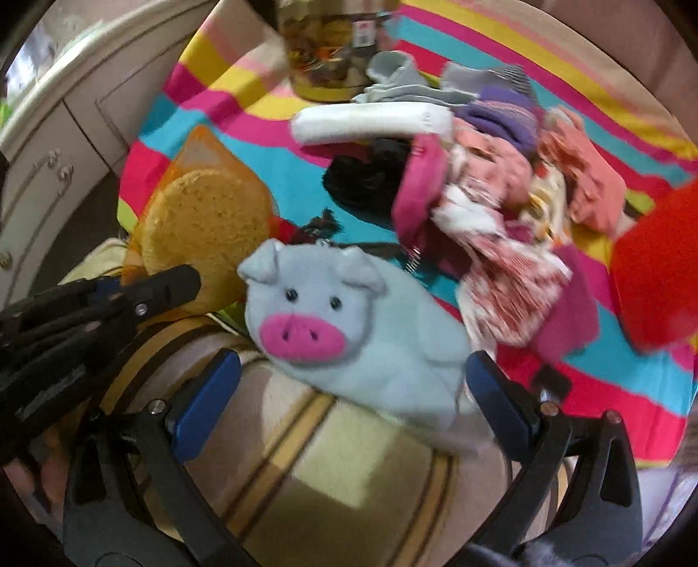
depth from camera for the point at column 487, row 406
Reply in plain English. The range from the camera to the point at column 487, row 406 is 0.081 m.
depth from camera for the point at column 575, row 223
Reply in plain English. The range from the camera to the point at column 575, row 223 is 0.192 m.
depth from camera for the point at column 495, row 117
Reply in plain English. The range from the camera to the point at column 495, row 117 is 0.168 m.
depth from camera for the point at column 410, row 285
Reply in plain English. The range from the camera to the point at column 410, row 285 is 0.142 m.
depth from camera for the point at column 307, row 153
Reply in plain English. The range from the camera to the point at column 307, row 153 is 0.224 m.
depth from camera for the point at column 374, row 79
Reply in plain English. The range from the camera to the point at column 374, row 79 is 0.208 m.
